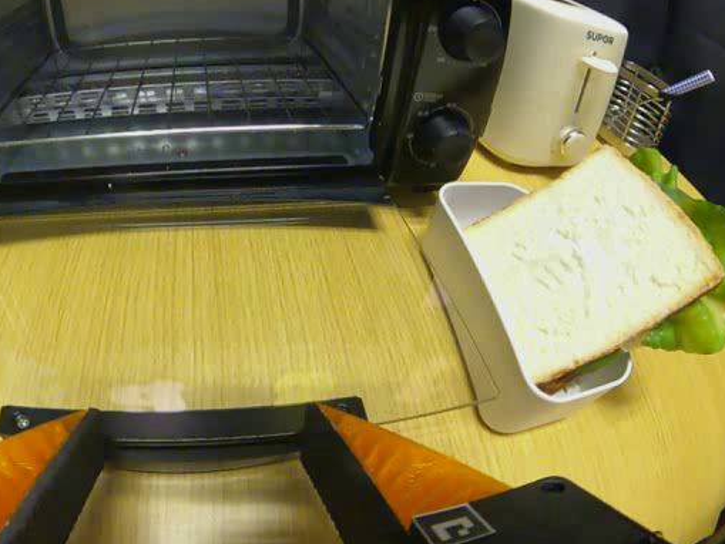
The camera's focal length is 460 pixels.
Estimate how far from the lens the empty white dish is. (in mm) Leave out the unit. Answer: empty white dish not visible
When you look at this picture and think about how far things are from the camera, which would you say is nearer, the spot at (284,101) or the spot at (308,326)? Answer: spot at (308,326)
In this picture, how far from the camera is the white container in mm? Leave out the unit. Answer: 196
